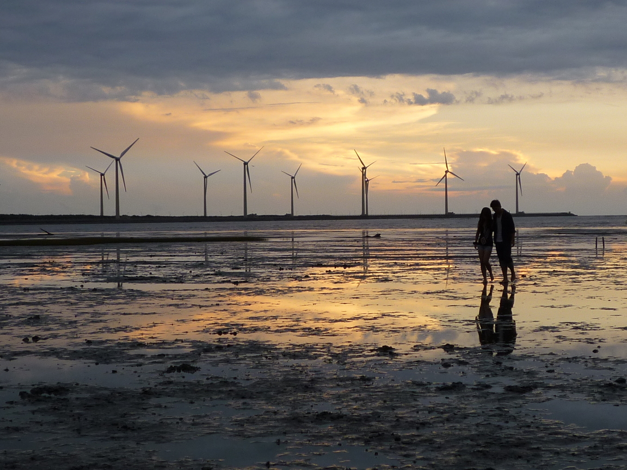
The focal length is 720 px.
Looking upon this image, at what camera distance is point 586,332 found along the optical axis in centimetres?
1302

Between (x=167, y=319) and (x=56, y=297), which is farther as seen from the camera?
(x=56, y=297)

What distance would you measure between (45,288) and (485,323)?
1494 cm

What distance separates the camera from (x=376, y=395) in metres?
8.67

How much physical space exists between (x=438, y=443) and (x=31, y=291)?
1816 cm

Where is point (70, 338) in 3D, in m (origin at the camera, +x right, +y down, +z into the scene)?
(-4.45, 1.89, 13.27)

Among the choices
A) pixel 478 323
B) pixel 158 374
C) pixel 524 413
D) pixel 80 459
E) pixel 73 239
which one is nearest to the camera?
pixel 80 459

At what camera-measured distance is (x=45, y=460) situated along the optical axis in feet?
21.3

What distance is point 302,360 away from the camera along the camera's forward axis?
10906 millimetres

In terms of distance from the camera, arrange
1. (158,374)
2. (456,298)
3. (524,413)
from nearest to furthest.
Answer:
1. (524,413)
2. (158,374)
3. (456,298)

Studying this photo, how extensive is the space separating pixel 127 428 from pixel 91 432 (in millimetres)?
359

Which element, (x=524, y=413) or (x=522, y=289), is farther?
(x=522, y=289)

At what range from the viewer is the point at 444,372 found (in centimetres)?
991

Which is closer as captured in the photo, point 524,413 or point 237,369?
point 524,413

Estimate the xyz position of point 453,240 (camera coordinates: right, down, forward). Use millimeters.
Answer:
(12735, 521, 66125)

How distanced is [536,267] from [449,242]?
31999mm

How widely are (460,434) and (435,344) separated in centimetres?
502

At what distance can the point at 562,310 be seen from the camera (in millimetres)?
16078

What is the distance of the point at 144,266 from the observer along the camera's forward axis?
33.6m

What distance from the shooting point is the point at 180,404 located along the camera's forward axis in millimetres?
8406

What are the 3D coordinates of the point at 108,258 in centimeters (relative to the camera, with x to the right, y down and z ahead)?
(-1155, 133, 4088)

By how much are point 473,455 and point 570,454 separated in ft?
2.86

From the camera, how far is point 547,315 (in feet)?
50.2
